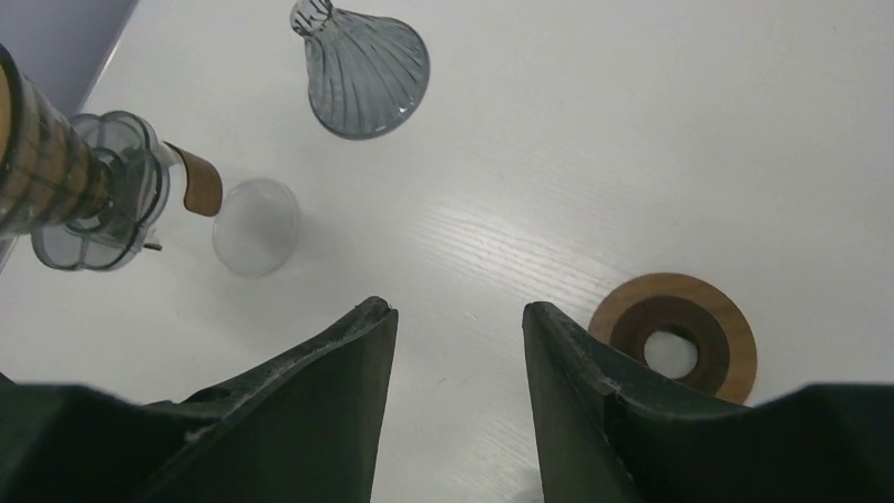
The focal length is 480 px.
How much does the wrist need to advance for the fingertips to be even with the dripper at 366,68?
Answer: 25.0 cm
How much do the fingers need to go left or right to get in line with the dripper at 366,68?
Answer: left 7.2 cm
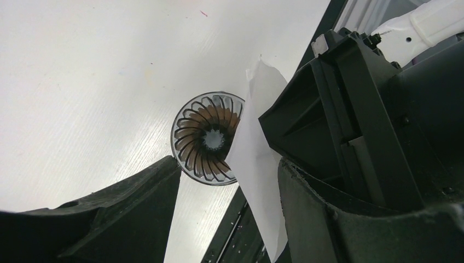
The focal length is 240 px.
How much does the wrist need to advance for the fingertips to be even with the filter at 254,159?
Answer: 1.1 cm
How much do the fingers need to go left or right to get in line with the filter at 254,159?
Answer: right 1.8 cm
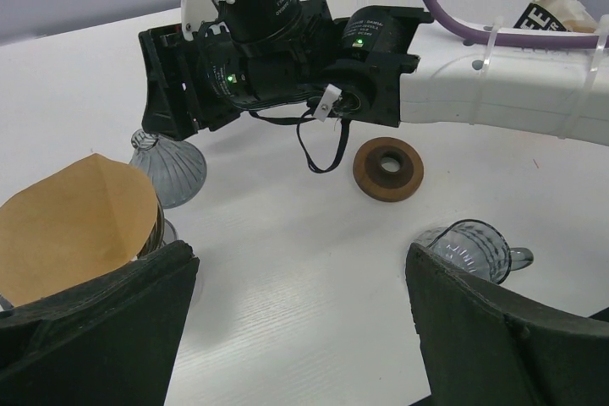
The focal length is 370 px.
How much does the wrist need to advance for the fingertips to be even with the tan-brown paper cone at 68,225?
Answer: 7.6 cm
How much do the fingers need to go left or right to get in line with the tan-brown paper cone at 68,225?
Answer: left 17.5 cm
